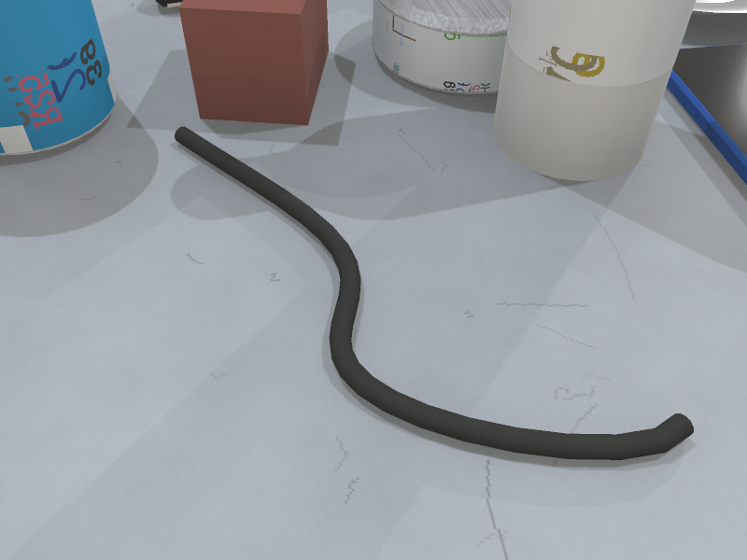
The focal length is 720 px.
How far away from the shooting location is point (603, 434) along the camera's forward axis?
0.617 feet

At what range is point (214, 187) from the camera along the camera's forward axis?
26.5 centimetres

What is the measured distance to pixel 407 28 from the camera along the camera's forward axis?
0.29 metres

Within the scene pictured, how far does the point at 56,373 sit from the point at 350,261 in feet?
0.30

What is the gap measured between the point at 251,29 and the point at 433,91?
0.09 m

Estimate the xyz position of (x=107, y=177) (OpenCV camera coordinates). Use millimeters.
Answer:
(-99, -38, 269)

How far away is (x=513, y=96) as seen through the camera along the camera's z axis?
264 millimetres

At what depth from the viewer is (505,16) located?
0.936 feet

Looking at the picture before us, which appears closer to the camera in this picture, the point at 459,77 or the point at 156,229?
the point at 156,229

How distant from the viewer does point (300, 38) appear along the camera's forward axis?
266 mm

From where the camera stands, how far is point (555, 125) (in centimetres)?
25.6

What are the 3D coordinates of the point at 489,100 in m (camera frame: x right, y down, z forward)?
(0.049, -0.076, 0.307)

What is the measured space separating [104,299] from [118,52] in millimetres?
156

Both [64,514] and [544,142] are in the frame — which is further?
[544,142]

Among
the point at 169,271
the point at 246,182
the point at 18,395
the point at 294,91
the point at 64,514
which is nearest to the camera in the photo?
the point at 64,514

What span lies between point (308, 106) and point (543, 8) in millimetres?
101

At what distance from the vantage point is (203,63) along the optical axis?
0.28m
